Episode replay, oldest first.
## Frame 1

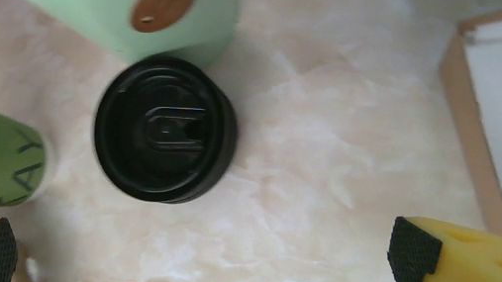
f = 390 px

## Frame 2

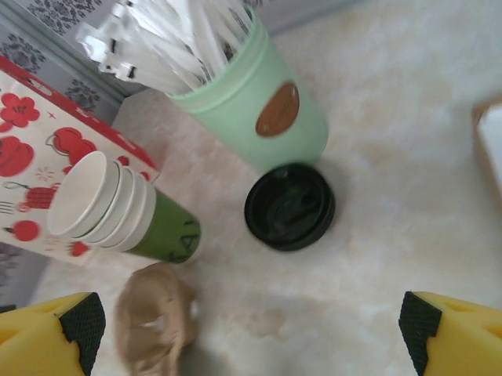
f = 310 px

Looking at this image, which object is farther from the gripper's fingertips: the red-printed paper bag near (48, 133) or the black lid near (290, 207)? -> the red-printed paper bag
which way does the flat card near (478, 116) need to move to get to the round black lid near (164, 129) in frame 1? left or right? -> left
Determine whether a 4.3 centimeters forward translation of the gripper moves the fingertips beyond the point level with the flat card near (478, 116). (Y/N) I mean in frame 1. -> N
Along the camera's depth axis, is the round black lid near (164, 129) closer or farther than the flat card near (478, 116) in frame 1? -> farther
